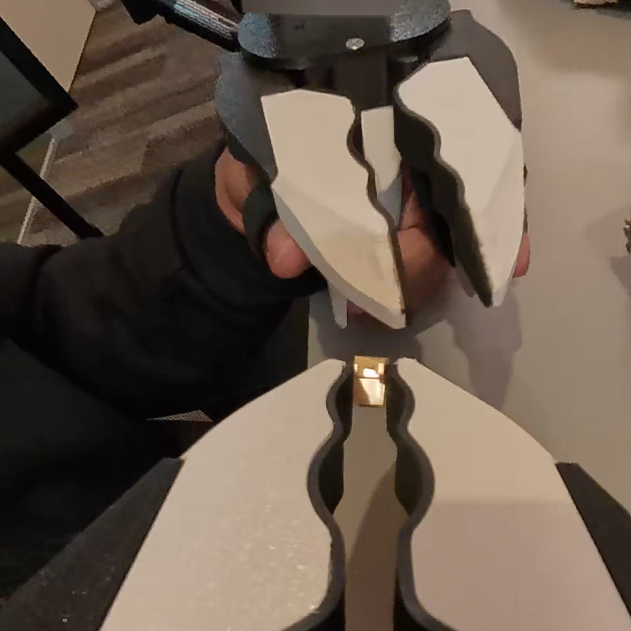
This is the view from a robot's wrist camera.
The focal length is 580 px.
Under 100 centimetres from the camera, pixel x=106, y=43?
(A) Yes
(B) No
(B)
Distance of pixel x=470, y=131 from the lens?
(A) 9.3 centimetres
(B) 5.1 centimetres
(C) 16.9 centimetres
(C)
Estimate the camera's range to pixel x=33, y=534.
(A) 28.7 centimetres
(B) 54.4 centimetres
(A)
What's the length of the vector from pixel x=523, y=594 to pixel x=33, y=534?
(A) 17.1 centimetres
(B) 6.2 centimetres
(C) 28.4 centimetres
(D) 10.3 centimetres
(C)
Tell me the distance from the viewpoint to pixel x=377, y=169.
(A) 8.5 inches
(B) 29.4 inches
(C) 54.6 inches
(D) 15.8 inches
(A)
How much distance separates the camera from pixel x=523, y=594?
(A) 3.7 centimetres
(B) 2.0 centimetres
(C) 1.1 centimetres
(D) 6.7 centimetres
(D)
